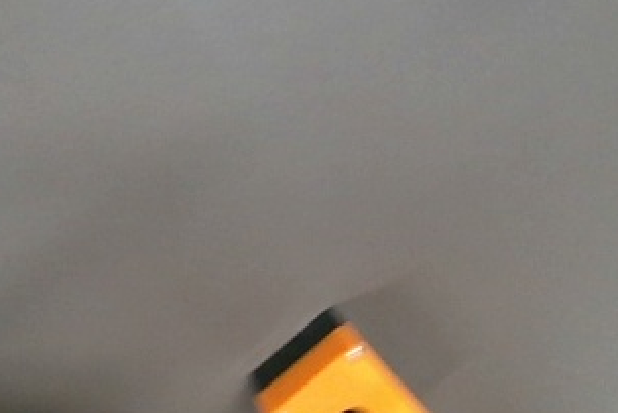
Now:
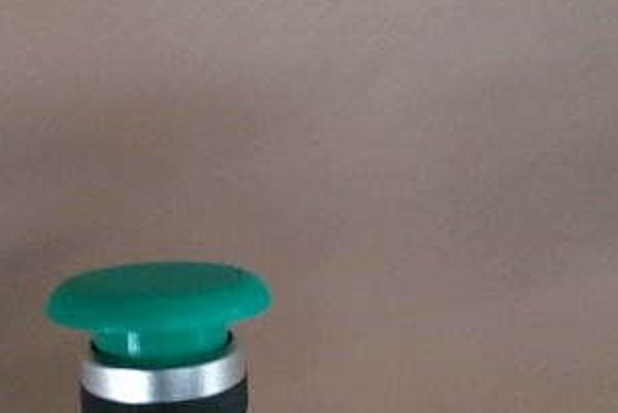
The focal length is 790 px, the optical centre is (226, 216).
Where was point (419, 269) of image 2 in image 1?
[193, 20]
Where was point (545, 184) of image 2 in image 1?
out of view
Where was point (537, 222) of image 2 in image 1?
out of view
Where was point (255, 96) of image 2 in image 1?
out of view
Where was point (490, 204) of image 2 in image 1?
out of view
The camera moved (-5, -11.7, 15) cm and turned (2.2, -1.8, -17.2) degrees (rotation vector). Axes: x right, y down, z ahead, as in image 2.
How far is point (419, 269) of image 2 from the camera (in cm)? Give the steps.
In image 1: (193, 20)
Lens distortion: small
Corrected for the turn = (193, 20) rotated by (-2.2, 1.8, 17.2) degrees = (272, 54)
Parallax in y = 54 − 269 = -215 px
Pixels from centre = 54 − 216 = -162 px
Depth = (focal length × move down − pixels from centre × move ahead) / parallax = (790 × (-11.7) − (-162) × 15) / (-215) = (-9243 − (-2430)) / (-215) = -6813 / (-215) = 31.7 cm
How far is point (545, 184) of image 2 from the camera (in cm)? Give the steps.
In image 1: out of view, so can't triangulate
Estimated depth ≈ 30.8 cm
